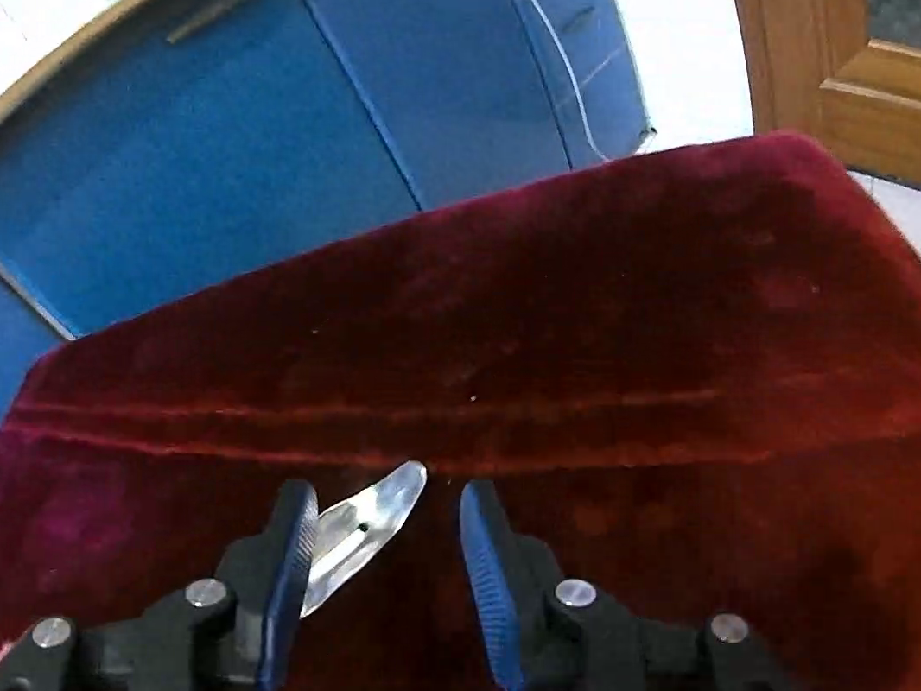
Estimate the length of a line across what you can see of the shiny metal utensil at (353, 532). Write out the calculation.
Actual size ≈ 1.9 cm
Endpoints: (331, 508), (375, 556)
Apparent size = √((375 − 331)² + (556 − 508)²) = 65 px
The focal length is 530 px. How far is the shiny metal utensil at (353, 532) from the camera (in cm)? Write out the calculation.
Distance = focal length × actual size / apparent size = 530 × 1.9 / 65 = 15.5 cm
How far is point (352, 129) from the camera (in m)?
0.645
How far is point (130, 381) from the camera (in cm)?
28.5
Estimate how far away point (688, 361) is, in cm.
13.6
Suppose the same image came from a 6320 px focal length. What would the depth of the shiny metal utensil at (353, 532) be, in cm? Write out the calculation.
Distance = focal length × actual size / apparent size = 6320 × 1.9 / 65 = 184.7 cm
